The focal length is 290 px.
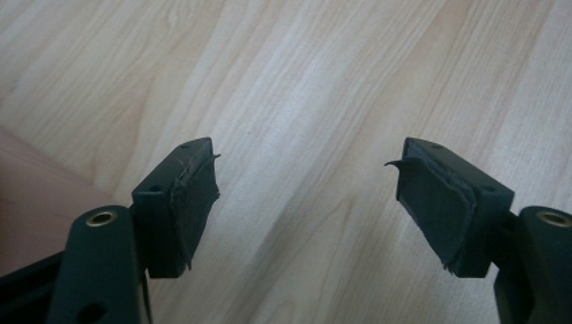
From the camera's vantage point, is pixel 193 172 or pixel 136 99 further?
pixel 136 99

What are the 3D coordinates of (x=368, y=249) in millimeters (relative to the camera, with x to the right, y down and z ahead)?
(34, 36, 120)

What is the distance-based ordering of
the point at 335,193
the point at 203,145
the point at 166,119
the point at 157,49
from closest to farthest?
the point at 203,145 < the point at 335,193 < the point at 166,119 < the point at 157,49

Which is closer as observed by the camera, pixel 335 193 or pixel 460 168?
pixel 460 168

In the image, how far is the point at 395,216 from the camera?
122 millimetres

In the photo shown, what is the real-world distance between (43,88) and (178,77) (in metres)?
0.098

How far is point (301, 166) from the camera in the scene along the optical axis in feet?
0.452

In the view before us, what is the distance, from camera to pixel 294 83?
15.6 cm

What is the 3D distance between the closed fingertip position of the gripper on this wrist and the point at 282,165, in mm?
31

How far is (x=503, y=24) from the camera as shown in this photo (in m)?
0.145

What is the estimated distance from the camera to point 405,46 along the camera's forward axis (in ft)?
0.495

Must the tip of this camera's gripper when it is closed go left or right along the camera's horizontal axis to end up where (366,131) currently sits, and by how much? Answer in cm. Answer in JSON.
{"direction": "right", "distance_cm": 2.8}

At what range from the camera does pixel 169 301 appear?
0.127 metres

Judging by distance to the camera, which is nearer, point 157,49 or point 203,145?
point 203,145

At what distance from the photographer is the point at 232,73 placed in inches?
6.52

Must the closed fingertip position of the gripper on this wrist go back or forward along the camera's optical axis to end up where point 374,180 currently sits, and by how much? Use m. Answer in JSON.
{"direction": "forward", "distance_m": 0.018}

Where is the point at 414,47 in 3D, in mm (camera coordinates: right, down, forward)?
(66, -59, 150)

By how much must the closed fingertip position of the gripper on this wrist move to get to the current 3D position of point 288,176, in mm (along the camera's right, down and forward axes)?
(-9, 5, 26)

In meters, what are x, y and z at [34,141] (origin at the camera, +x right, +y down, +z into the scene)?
(-0.152, -0.013, 0.176)

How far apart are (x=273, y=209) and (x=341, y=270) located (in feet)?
0.128

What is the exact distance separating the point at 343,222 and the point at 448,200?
0.054 m

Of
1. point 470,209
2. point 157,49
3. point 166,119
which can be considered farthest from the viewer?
point 157,49

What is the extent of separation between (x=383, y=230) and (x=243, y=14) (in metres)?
0.150

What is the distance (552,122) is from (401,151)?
0.209ft

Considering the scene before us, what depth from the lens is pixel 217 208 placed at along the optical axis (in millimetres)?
138

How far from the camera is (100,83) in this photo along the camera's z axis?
18.3cm

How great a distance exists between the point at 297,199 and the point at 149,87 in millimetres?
114
